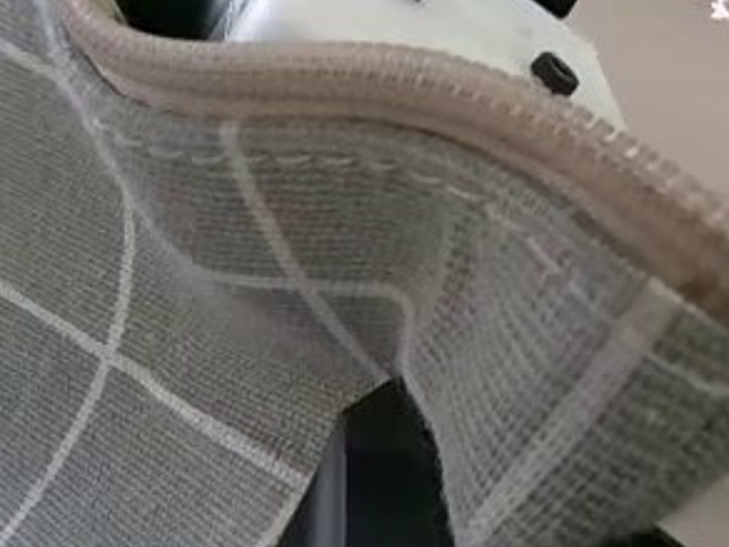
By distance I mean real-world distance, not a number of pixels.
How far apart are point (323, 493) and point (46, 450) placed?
0.066m

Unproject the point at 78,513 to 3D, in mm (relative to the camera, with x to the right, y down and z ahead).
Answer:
(-34, 29, 115)

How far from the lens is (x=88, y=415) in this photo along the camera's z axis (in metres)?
0.117

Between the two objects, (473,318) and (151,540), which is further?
(151,540)

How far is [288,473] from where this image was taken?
0.316 feet

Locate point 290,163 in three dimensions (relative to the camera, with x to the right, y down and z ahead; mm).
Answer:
(-6, -8, 77)

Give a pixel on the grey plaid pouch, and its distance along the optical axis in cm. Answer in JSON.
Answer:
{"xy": [126, 460], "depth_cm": 11.2}

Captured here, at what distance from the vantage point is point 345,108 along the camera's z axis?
0.071m

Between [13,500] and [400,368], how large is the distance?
6.8 centimetres

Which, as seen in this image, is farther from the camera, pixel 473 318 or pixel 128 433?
pixel 128 433

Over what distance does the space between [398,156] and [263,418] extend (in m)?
0.040

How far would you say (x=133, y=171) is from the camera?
9.7 cm

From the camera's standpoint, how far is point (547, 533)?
2.39 inches

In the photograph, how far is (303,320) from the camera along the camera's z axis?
0.091m

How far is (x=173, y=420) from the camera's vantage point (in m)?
0.108

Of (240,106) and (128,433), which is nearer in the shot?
(240,106)

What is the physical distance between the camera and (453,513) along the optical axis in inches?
2.51

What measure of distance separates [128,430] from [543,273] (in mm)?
67
